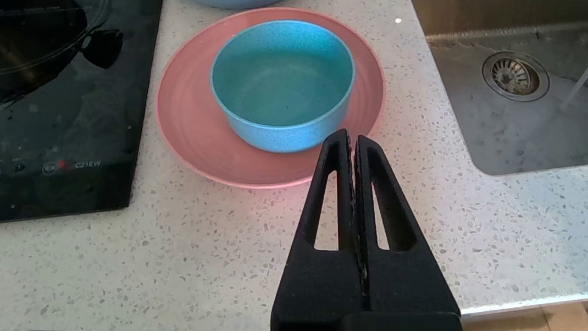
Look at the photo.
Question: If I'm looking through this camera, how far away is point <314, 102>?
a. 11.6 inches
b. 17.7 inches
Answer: a. 11.6 inches

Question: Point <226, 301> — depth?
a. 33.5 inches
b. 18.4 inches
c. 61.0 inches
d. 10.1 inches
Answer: d. 10.1 inches

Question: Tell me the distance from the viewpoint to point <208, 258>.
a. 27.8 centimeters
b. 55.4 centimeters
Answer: a. 27.8 centimeters

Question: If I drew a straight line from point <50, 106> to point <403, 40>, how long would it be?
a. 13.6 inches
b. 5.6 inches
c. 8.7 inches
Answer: a. 13.6 inches

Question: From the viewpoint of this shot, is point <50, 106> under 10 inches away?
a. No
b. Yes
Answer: a. No

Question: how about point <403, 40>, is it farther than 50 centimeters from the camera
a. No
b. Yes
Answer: a. No

